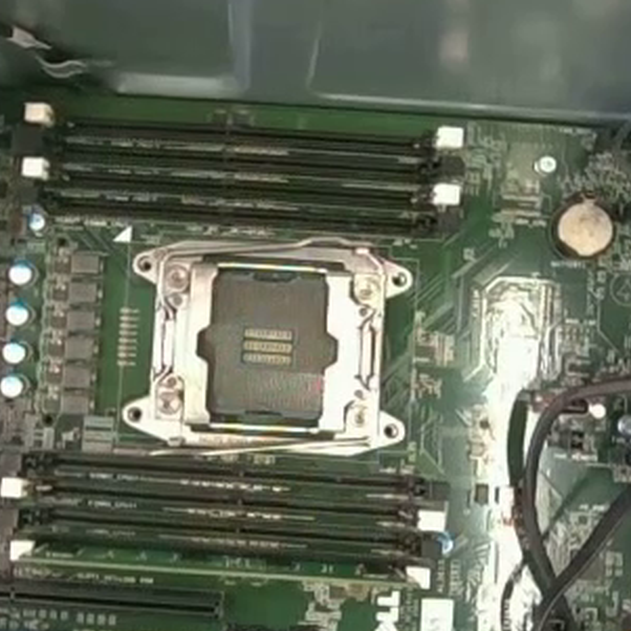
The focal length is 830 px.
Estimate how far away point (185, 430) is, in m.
0.303
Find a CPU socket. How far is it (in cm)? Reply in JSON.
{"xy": [267, 330], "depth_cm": 30.4}
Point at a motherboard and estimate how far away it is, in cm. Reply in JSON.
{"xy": [175, 370], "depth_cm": 30.3}
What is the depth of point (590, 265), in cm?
30.6
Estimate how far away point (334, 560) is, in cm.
30.1
